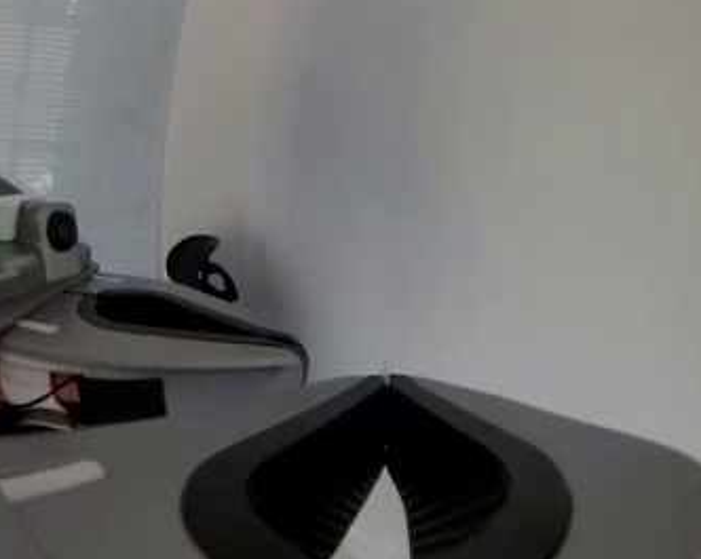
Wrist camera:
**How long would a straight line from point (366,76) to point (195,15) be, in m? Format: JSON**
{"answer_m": 0.900}

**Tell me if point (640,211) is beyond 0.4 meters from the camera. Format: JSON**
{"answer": false}

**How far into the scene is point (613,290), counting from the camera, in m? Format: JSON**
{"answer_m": 0.275}

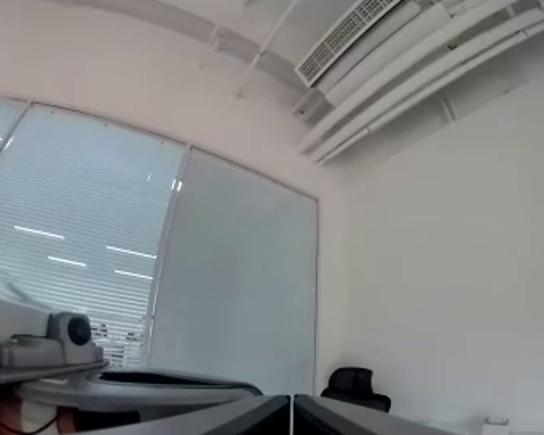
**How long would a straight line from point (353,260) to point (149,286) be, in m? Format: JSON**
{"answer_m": 1.630}

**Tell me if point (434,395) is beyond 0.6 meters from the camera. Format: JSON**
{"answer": true}

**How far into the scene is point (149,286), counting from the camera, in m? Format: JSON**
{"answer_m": 1.261}

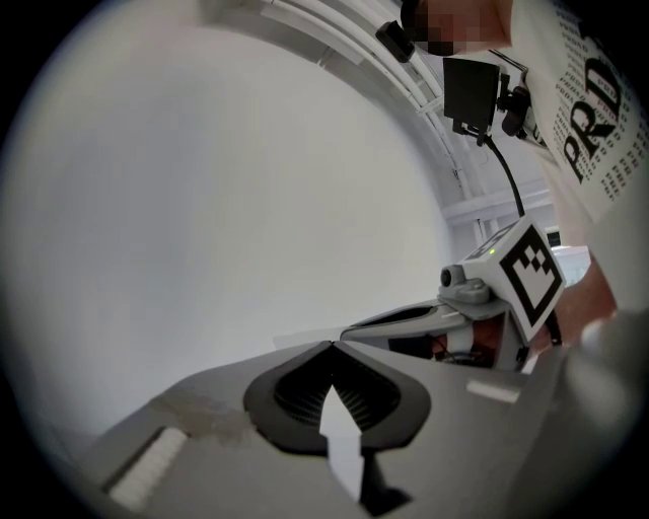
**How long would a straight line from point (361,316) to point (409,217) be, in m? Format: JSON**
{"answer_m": 0.744}

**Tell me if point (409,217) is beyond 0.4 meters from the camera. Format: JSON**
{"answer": true}

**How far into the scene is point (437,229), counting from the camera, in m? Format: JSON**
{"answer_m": 1.268}

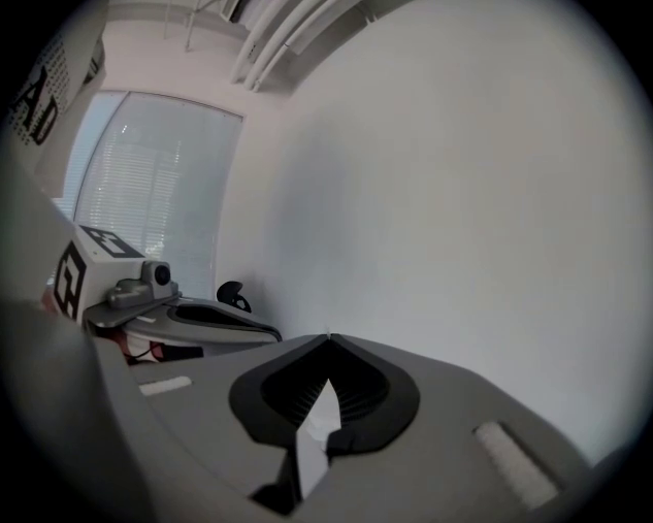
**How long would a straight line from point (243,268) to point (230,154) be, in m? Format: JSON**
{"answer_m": 0.935}

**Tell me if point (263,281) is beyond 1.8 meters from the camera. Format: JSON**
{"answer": false}

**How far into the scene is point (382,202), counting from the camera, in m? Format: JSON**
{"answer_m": 0.408}

